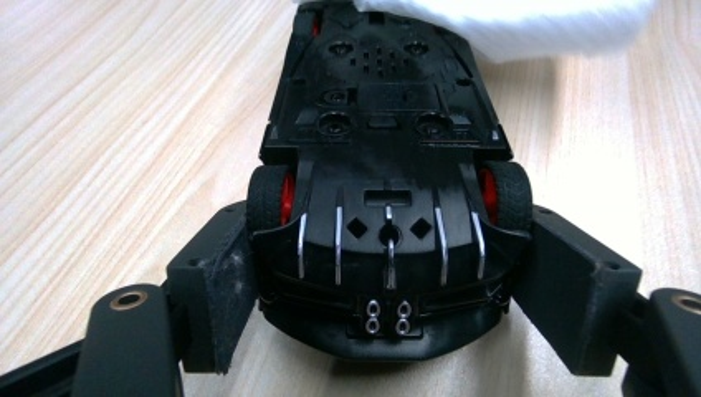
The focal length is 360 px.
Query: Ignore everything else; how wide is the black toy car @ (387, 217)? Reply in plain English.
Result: Best guess: 62 mm.
